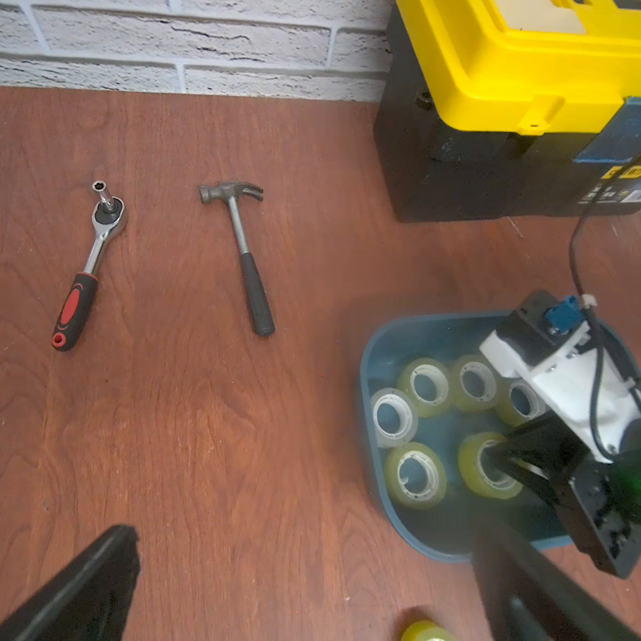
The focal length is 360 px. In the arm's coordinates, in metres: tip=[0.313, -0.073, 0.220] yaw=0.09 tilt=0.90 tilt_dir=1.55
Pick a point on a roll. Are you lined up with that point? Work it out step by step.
Roll: pixel (414, 495)
Where the gripper would land if lowered vertically: (274, 513)
Offset right in the picture ≈ 0.116 m
Offset up in the picture ≈ 0.012 m
Picture right, in the arm's axes = (cos(yaw), sin(yaw)) = (cos(0.09), sin(0.09)) = (0.996, 0.090)
Picture up, in the arm's axes = (-sin(yaw), cos(yaw)) = (-0.090, 0.996)
Move = offset right * picture right + offset up * picture up = 0.116 * (0.996, 0.090) + 0.012 * (-0.090, 0.996) = (0.114, 0.022) m
New position = tip + move = (0.313, -0.073) + (0.114, 0.022) = (0.427, -0.051) m
Length of the move = sqrt(0.114^2 + 0.022^2) = 0.116 m
Lined up (within 0.02 m)? 0.116 >= 0.02, so no
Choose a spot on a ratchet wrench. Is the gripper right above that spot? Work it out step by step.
Ratchet wrench: pixel (108, 212)
Where the gripper would land if lowered vertically: (274, 513)
Offset right in the picture ≈ -0.173 m
Offset up in the picture ≈ 0.252 m
Picture right, in the arm's axes = (cos(yaw), sin(yaw)) = (cos(0.09), sin(0.09)) = (0.996, 0.090)
Picture up, in the arm's axes = (-sin(yaw), cos(yaw)) = (-0.090, 0.996)
Move = offset right * picture right + offset up * picture up = -0.173 * (0.996, 0.090) + 0.252 * (-0.090, 0.996) = (-0.195, 0.235) m
New position = tip + move = (0.313, -0.073) + (-0.195, 0.235) = (0.118, 0.162) m
Length of the move = sqrt((-0.195)^2 + 0.235^2) = 0.305 m
Lined up (within 0.02 m)? 0.305 >= 0.02, so no
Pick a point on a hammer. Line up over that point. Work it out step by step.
Hammer: pixel (229, 190)
Where the gripper would land if lowered vertically: (274, 513)
Offset right in the picture ≈ -0.060 m
Offset up in the picture ≈ 0.292 m
Picture right, in the arm's axes = (cos(yaw), sin(yaw)) = (cos(0.09), sin(0.09)) = (0.996, 0.090)
Picture up, in the arm's axes = (-sin(yaw), cos(yaw)) = (-0.090, 0.996)
Move = offset right * picture right + offset up * picture up = -0.060 * (0.996, 0.090) + 0.292 * (-0.090, 0.996) = (-0.086, 0.285) m
New position = tip + move = (0.313, -0.073) + (-0.086, 0.285) = (0.227, 0.212) m
Length of the move = sqrt((-0.086)^2 + 0.285^2) = 0.298 m
Already lined up (within 0.02 m)? 0.298 >= 0.02, so no
